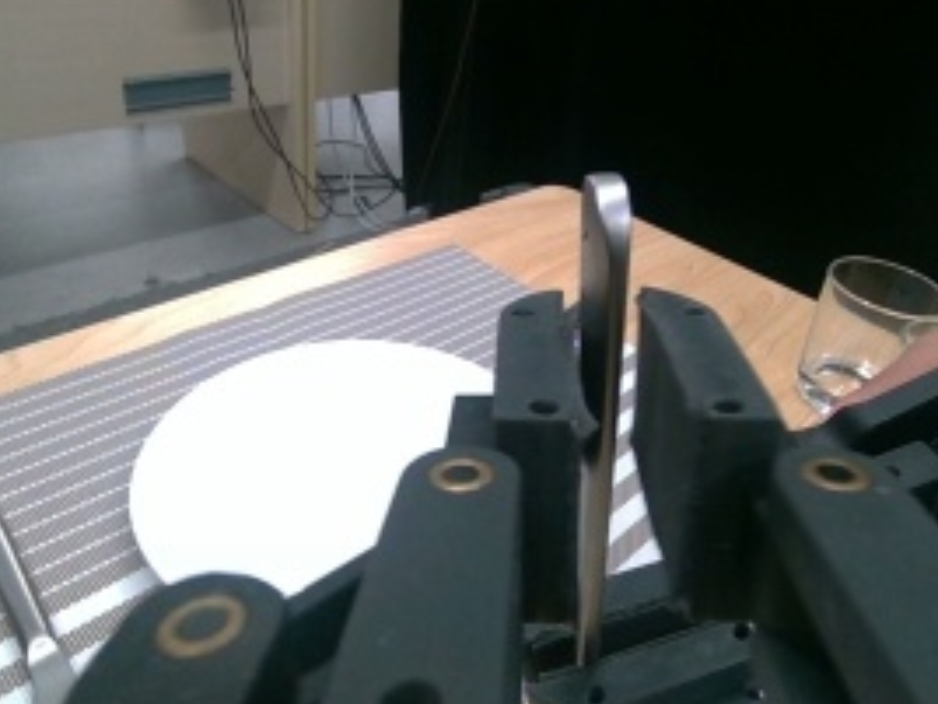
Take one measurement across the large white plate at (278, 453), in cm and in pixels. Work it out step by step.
True size ~ 19.2 cm
Opposite edges: (145, 550), (459, 358)
Size in the image = sqrt((459 - 145)**2 + (550 - 358)**2) = 368 px
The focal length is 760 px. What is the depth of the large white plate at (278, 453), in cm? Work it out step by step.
Depth = focal length * true size / size in the image = 760 * 19.2 / 368 = 39.7 cm
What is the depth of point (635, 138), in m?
1.540
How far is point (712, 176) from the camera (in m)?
1.437
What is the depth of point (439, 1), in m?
1.435
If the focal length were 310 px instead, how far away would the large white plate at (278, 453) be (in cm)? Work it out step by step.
Depth = focal length * true size / size in the image = 310 * 19.2 / 368 = 16.2 cm
